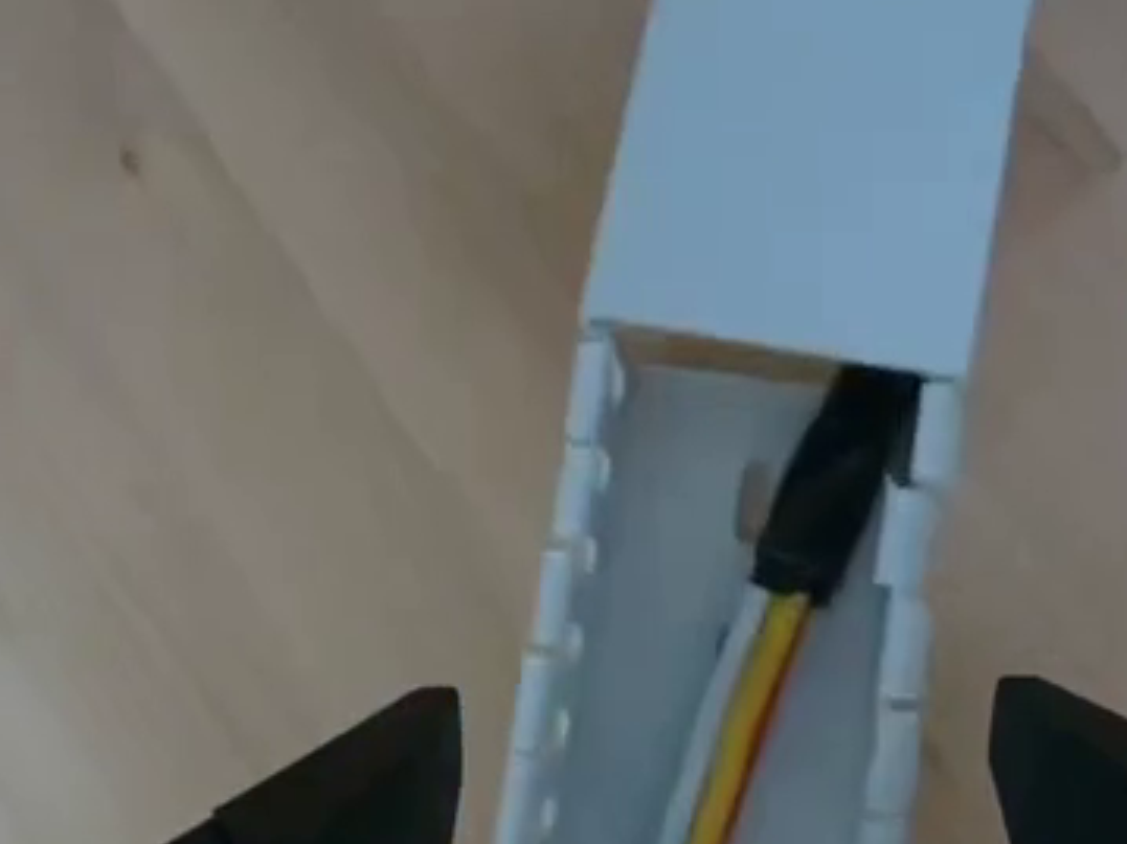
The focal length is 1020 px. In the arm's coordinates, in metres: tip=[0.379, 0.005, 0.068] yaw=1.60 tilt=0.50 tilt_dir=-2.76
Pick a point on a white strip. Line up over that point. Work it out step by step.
White strip: pixel (679, 811)
Where the gripper would land: (757, 714)
Gap right in the picture ≈ -0.013 m
Gap up in the picture ≈ -0.016 m
Picture right, in the arm's axes = (cos(yaw), sin(yaw)) = (cos(1.60), sin(1.60)) = (-0.029, 1.000)
Picture up, in the arm's axes = (-sin(yaw), cos(yaw)) = (-1.000, -0.029)
Move = gap right · picture right + gap up · picture up = -0.013 · (-0.029, 1.000) + (-0.016) · (-1.000, -0.029) = (0.016, -0.013) m
New position = tip + move = (0.379, 0.005) + (0.016, -0.013) = (0.395, -0.008) m
Length of the move = √(0.016² + (-0.013)²) = 0.021 m
Lined up already (within 0.02 m)? 0.021 ≥ 0.02, so no
